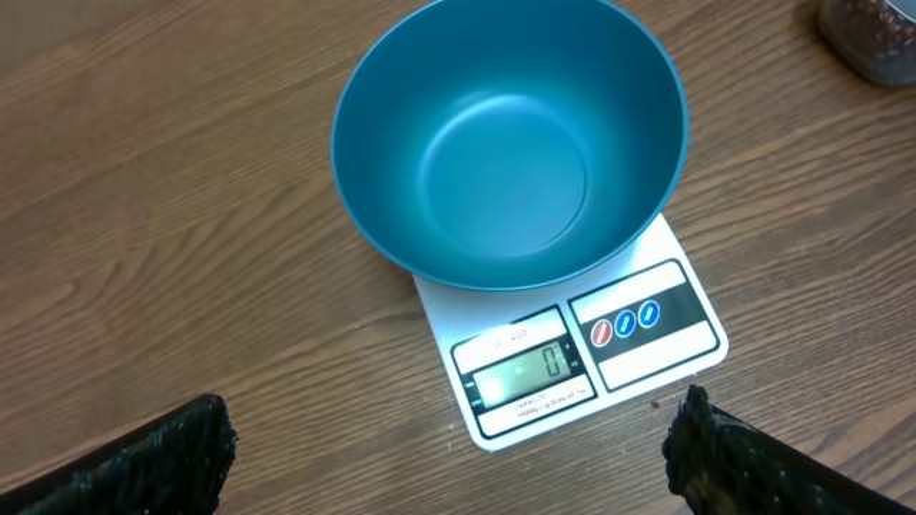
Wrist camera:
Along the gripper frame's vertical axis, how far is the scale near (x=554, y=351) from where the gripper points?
92 mm down.
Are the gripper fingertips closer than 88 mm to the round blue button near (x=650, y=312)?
Nope.
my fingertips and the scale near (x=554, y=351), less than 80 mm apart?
Nope.
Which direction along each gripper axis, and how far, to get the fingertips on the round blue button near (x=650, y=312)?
109 mm right, 71 mm down and 152 mm forward.
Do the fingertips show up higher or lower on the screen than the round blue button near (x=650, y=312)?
Lower.
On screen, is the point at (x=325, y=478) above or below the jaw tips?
Below.
